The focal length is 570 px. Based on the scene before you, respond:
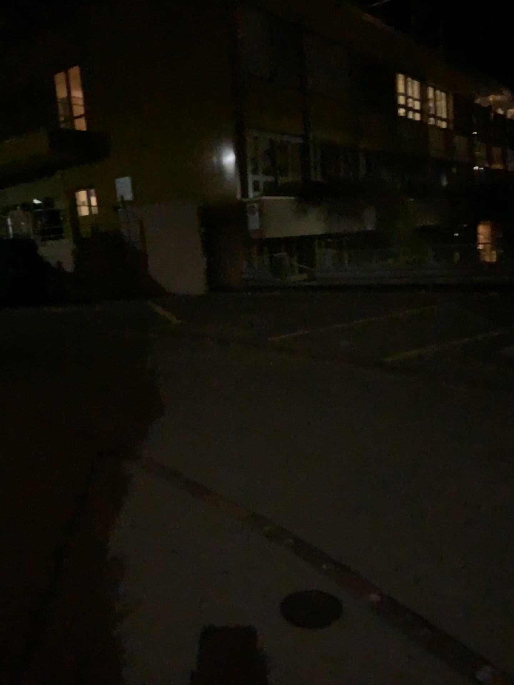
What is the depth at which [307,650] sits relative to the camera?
2.20m

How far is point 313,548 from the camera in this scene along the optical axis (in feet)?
9.57

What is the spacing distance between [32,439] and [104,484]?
1280 mm

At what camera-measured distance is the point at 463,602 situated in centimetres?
244

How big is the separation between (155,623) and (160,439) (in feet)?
7.90

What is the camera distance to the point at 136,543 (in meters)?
3.06

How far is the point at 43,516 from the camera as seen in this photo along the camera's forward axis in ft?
11.2

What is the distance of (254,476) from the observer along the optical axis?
3.88 metres

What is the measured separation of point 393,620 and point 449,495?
1.27 meters

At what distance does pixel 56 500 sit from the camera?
365 centimetres

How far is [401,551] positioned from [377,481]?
0.85 m

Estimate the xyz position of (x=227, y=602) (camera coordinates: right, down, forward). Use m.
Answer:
(-0.12, 1.17, 2.50)

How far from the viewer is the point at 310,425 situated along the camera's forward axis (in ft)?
15.9

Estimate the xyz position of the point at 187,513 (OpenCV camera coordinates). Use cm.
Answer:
(-40, 106, 338)

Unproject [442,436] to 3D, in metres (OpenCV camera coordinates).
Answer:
(1.44, 0.78, 4.42)

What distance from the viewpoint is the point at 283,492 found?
3.60 meters
